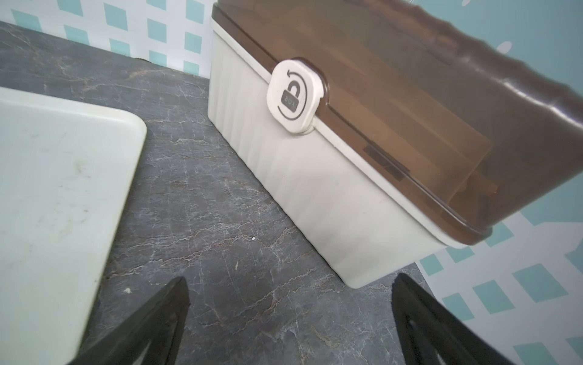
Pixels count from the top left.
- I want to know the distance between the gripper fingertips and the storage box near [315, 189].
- 11.6cm.
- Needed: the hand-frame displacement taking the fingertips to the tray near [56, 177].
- 21.6cm to the left / 0.2cm up / 10.5cm forward.
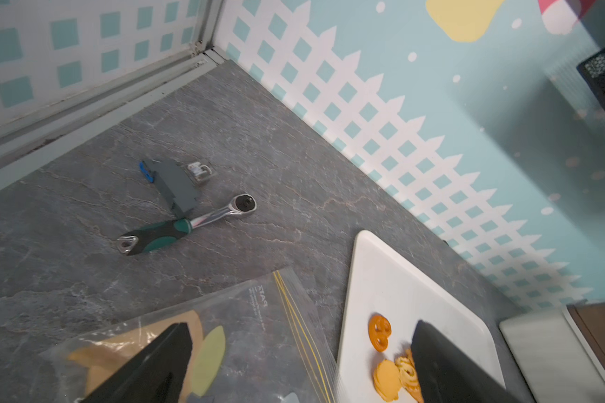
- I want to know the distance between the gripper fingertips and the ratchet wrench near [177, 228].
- 19.2cm.
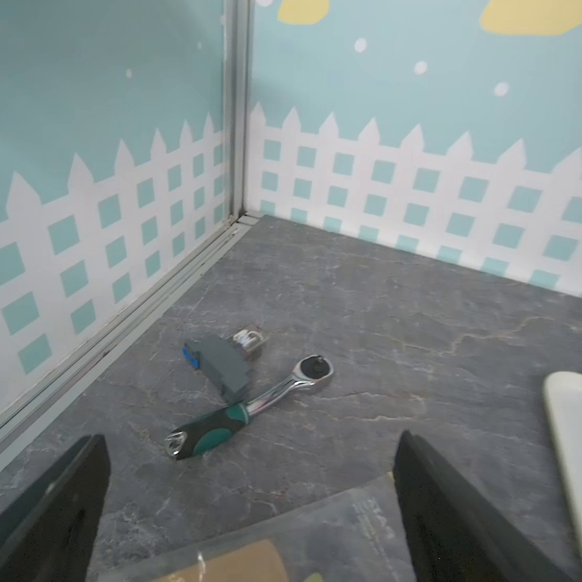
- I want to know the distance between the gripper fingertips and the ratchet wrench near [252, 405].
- 19.3cm.
